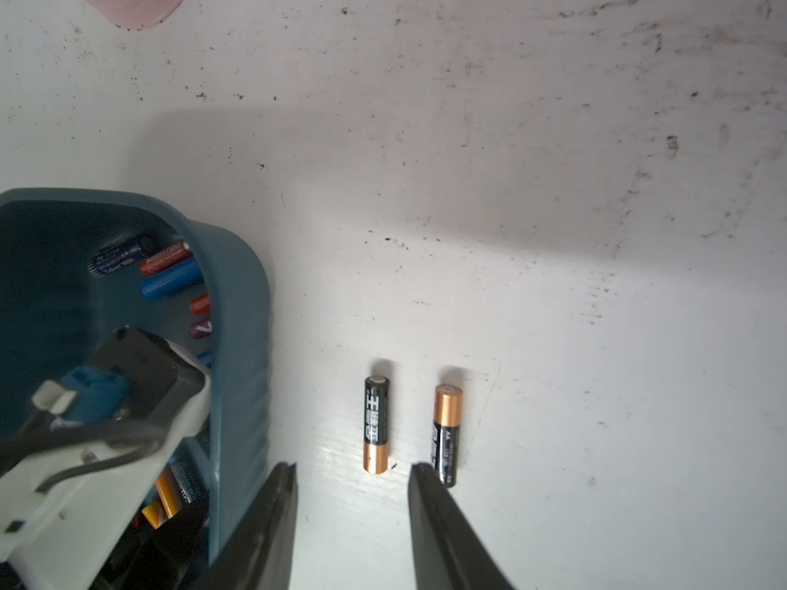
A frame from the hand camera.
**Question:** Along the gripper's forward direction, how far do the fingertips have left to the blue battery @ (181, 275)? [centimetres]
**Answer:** Approximately 12.1cm

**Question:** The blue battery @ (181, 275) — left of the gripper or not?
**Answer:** Yep

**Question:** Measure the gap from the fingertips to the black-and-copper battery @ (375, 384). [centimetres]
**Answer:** Approximately 8.4cm

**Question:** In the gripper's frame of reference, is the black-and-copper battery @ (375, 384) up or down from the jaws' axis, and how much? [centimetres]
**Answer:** Down 3.2cm

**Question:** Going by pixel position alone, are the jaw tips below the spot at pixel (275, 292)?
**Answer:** Yep

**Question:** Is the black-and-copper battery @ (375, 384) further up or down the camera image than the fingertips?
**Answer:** Up

